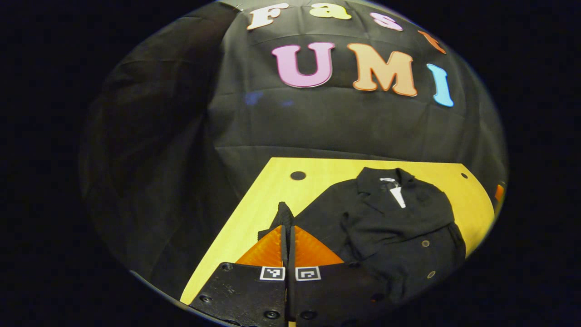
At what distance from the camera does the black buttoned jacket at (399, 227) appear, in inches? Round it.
It's about 7in away.
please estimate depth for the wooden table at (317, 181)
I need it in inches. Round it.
The depth is 16in.
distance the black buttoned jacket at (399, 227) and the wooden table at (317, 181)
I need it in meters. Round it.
It's about 0.27m.
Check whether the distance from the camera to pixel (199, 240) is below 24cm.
No.
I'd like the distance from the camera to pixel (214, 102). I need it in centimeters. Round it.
63cm, roughly.
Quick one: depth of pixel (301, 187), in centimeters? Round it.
Roughly 39cm.
